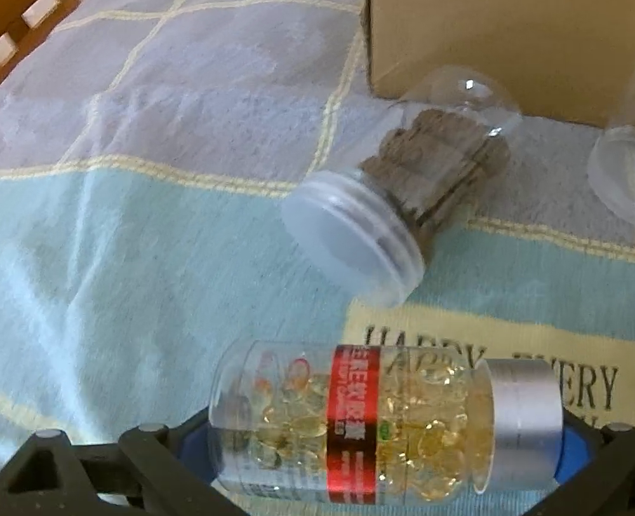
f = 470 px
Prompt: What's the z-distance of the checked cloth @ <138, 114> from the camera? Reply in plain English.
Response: Looks like 24.0 centimetres.

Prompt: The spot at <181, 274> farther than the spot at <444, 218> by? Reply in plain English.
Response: I'd say 2.8 centimetres.

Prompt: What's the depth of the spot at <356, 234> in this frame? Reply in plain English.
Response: About 13.9 centimetres.

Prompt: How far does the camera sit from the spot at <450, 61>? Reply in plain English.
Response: The spot at <450, 61> sits about 19.9 centimetres away.

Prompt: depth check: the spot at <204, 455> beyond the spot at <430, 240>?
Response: no

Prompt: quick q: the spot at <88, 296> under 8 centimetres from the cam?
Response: no

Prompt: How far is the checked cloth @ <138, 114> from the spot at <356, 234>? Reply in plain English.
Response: Around 16.7 centimetres, point to point.

